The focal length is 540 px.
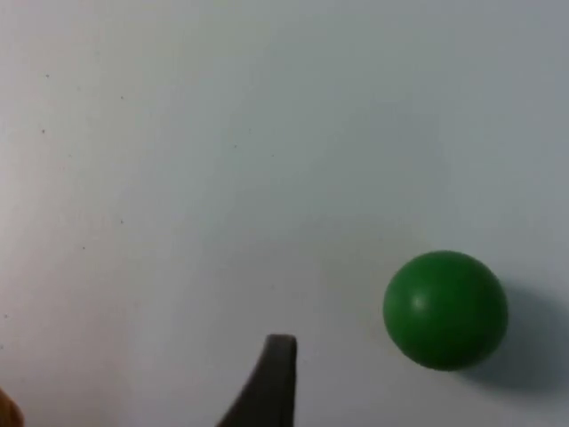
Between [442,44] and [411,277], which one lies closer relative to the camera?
[411,277]

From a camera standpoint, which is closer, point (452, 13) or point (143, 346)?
point (143, 346)

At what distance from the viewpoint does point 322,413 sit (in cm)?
21.5

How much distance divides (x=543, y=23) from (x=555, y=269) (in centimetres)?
11.4

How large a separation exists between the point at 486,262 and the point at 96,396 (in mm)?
170

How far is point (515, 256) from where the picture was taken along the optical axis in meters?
0.223

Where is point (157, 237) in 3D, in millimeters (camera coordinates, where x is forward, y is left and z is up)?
(243, 56, -4)

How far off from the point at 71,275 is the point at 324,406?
0.124 meters

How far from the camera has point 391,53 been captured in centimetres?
25.4

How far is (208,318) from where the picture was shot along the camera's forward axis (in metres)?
0.230

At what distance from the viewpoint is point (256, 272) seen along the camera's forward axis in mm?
233

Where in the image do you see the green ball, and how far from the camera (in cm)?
[445,309], 18.1 cm

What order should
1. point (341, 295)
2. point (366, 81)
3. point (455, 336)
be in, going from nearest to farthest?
point (455, 336)
point (341, 295)
point (366, 81)

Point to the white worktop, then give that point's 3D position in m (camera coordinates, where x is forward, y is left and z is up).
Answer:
(222, 160), at (0.249, 0.028, 0.032)

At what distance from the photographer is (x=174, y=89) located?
0.262m

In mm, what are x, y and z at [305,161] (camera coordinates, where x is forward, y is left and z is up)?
(244, -10, 31)

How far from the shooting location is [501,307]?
0.185 meters

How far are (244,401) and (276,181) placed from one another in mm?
162

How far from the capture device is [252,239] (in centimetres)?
23.7
